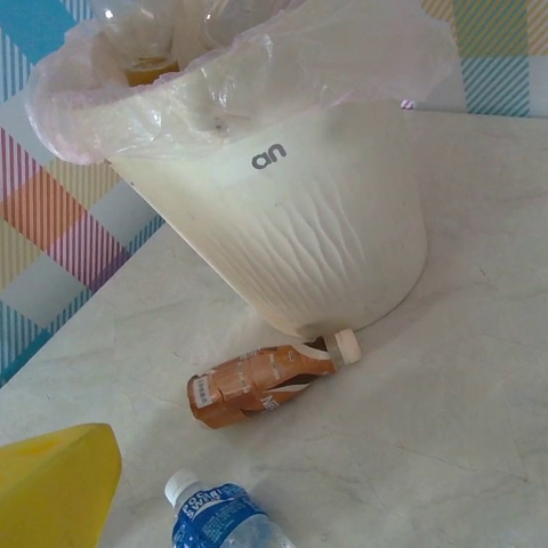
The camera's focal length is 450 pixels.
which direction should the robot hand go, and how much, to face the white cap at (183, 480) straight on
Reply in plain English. 13.0 cm to the left and 25.0 cm down to line up with the white cap at (183, 480).
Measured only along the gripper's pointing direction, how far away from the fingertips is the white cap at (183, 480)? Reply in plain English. Around 19.4 cm to go.
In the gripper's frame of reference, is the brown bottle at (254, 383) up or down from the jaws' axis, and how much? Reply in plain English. The TCP, moving up or down in the gripper's own frame to center on the brown bottle at (254, 383), needs to go 19.3 cm down.
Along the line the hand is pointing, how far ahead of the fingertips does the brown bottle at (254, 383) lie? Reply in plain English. Approx. 25.2 cm.
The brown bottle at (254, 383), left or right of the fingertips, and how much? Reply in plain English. Roughly 7.5 cm to the left for the brown bottle at (254, 383).
